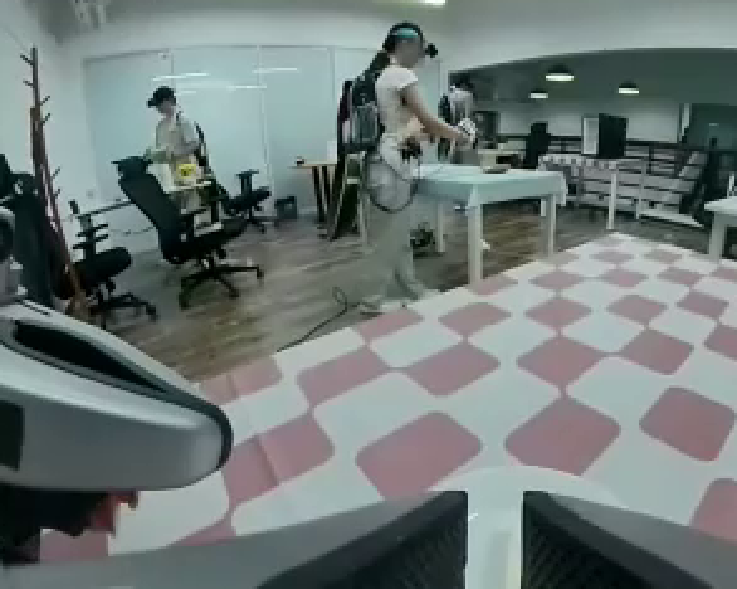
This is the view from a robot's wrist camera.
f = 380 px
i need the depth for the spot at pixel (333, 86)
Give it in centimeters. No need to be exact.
524 centimeters.
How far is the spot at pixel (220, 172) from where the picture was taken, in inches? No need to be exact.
202 inches.
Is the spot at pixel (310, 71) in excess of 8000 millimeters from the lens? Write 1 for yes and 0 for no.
0
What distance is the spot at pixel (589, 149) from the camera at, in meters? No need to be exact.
3.25 meters.
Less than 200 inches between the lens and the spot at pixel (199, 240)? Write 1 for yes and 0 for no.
1
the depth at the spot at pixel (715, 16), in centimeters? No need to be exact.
234 centimeters.
